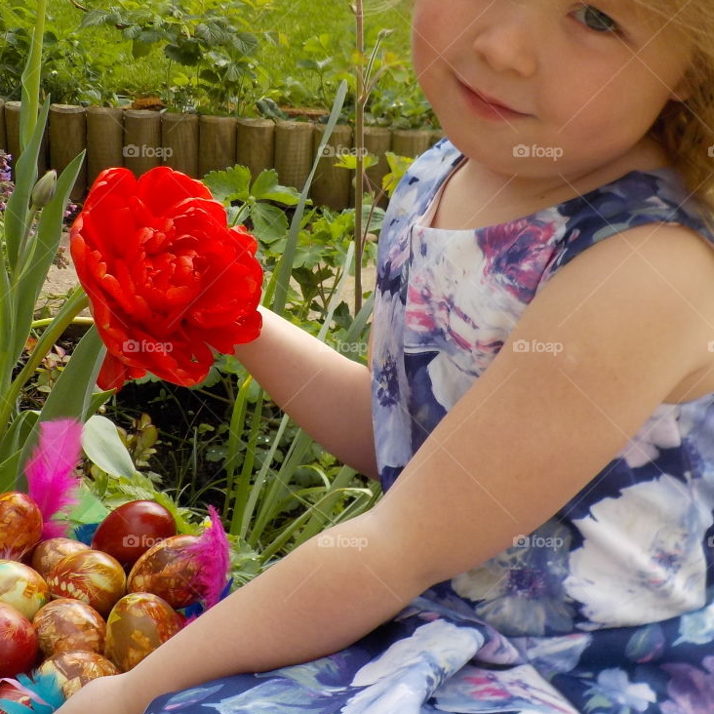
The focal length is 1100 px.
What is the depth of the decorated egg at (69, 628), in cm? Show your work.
Edge pixels: (32, 625), (105, 625)
Actual size ≈ 6.4 cm
Apparent size = 105 - 32 = 73 px
Depth = focal length * actual size / apparent size = 1100 * 6.4 / 73 = 96.4 cm
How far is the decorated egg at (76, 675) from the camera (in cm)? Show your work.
Edge pixels: (35, 677), (117, 671)
Actual size ≈ 6.8 cm
Apparent size = sqrt((117 - 35)^2 + (677 - 671)^2) = 82 px
Depth = focal length * actual size / apparent size = 1100 * 6.8 / 82 = 91.2 cm
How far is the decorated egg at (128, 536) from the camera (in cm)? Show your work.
Edge pixels: (103, 552), (164, 507)
Actual size ≈ 7.5 cm
Apparent size = sqrt((164 - 103)^2 + (552 - 507)^2) = 76 px
Depth = focal length * actual size / apparent size = 1100 * 7.5 / 76 = 108.6 cm
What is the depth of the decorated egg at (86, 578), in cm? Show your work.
Edge pixels: (55, 565), (124, 593)
Actual size ≈ 6.9 cm
Apparent size = sqrt((124 - 55)^2 + (593 - 565)^2) = 74 px
Depth = focal length * actual size / apparent size = 1100 * 6.9 / 74 = 102.6 cm
